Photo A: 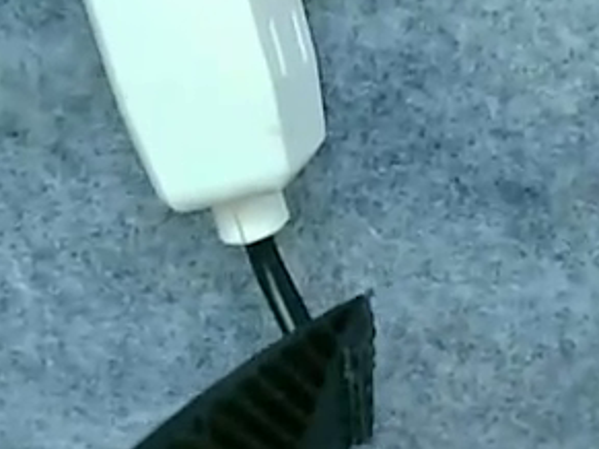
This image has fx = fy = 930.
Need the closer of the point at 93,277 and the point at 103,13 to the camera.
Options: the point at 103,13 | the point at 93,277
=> the point at 103,13
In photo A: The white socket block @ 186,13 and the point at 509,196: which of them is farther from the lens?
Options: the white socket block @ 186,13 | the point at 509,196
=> the point at 509,196
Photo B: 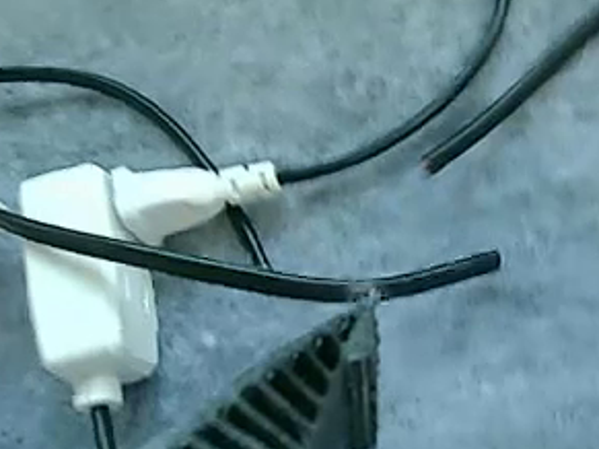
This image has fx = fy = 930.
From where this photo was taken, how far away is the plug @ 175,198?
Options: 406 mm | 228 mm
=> 228 mm
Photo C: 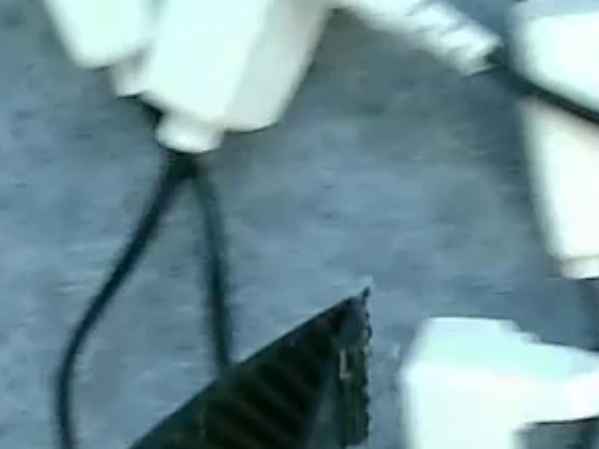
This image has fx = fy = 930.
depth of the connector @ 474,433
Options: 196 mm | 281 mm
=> 196 mm
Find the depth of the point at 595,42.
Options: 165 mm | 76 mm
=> 165 mm
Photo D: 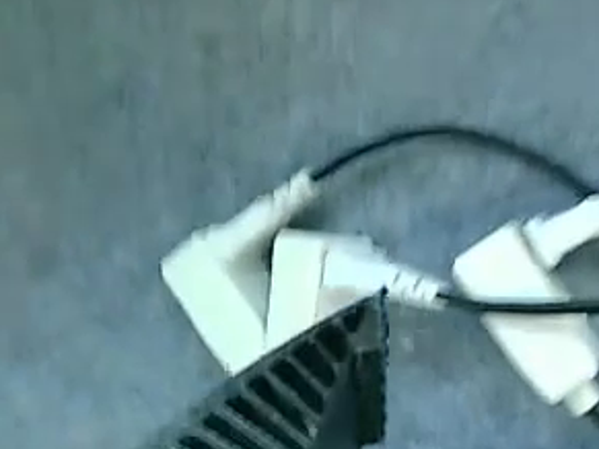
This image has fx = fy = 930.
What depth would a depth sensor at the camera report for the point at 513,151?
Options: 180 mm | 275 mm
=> 275 mm
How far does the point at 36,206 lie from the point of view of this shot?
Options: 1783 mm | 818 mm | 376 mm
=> 376 mm
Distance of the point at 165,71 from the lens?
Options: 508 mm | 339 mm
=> 339 mm
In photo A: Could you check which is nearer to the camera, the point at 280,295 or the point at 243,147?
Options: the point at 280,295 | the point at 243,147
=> the point at 243,147
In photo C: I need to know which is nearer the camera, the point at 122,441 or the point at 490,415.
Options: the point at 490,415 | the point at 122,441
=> the point at 490,415
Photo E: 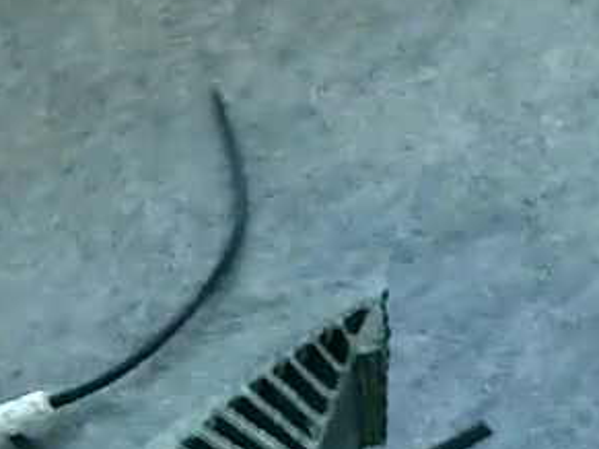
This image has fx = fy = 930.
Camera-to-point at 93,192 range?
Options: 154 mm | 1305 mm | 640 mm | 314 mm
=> 314 mm
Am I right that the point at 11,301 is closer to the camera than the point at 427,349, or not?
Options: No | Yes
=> No
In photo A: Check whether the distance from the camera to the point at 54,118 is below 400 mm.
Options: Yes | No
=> Yes
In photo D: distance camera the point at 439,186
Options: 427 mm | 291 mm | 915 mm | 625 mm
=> 291 mm
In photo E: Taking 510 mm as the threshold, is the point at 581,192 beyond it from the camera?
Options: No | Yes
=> No
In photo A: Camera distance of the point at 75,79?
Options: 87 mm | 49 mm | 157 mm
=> 157 mm
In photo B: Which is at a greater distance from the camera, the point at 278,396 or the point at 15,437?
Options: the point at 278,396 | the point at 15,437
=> the point at 15,437
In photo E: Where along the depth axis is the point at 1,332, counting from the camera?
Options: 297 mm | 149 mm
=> 297 mm
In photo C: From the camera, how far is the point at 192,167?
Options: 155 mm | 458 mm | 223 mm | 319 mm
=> 223 mm
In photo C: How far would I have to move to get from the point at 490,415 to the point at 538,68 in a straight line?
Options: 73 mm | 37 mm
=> 73 mm
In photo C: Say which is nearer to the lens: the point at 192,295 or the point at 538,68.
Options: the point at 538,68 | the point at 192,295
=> the point at 538,68
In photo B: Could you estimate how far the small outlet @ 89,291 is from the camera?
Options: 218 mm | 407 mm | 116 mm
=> 218 mm
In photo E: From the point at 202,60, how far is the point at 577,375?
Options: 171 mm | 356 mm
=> 171 mm
